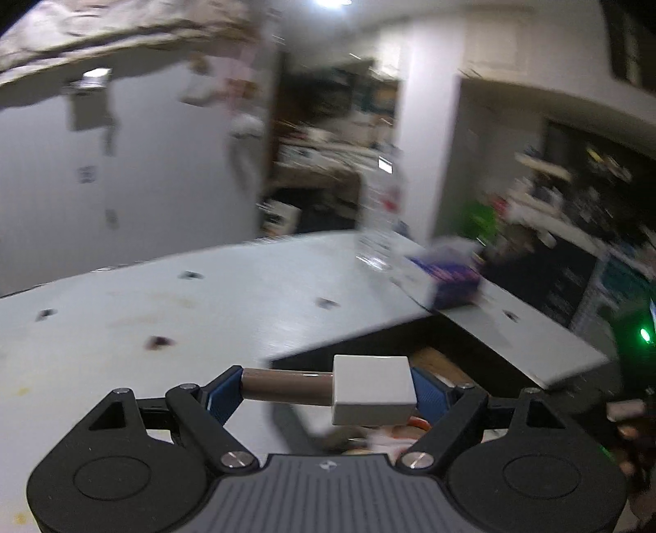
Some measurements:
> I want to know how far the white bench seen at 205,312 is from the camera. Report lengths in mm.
Approx. 376mm
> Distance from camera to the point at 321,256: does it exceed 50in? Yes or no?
No
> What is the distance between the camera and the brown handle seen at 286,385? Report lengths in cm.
Approx. 12.7cm
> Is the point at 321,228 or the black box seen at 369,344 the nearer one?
The black box seen at 369,344
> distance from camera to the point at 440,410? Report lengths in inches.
Approx. 4.2in
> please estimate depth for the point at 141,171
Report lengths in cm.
Approx. 81.9cm
